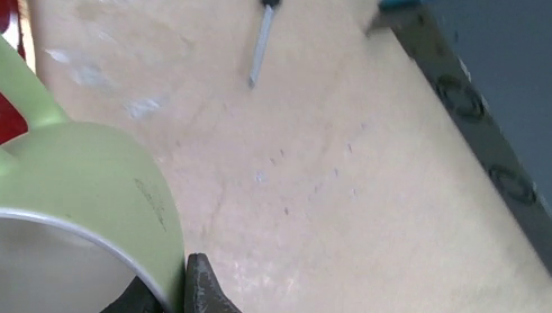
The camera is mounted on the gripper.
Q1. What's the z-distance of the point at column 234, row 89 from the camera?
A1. 30.1 centimetres or so.

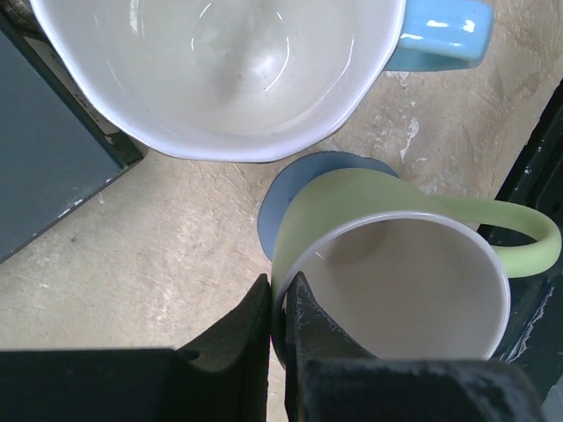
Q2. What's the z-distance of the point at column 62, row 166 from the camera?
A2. 16.2 centimetres or so.

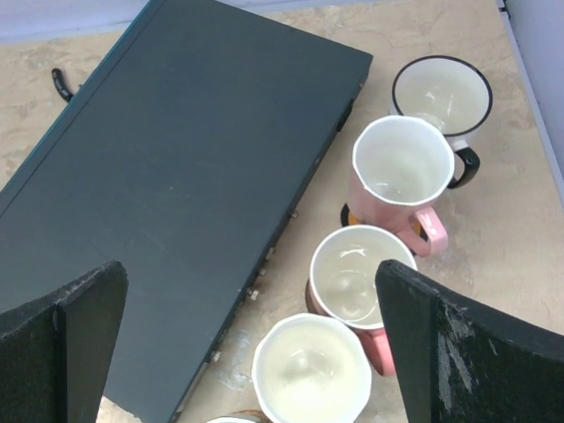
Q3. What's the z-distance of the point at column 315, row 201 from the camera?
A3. 47.9 centimetres or so.

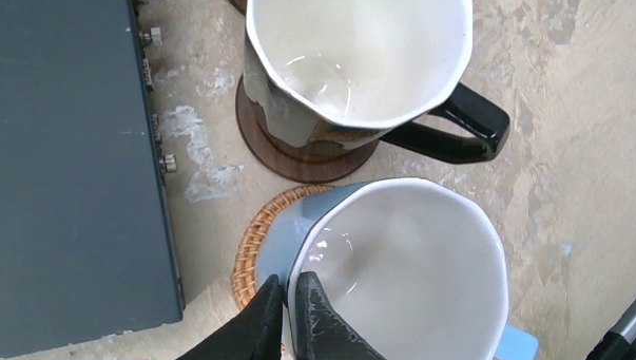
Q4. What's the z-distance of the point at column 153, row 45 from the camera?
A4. 26.3 centimetres or so.

